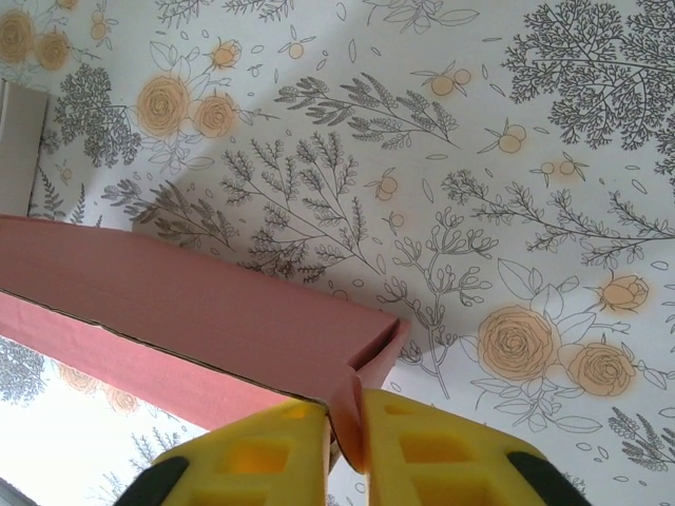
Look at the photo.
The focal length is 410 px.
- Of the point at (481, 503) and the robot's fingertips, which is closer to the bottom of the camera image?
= the point at (481, 503)
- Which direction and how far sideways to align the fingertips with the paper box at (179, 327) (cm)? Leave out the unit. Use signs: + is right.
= -4.6
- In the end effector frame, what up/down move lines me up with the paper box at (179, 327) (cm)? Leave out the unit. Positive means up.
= +0.5
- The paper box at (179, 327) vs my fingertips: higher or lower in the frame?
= higher
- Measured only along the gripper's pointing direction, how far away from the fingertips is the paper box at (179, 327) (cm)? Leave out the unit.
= 2.5
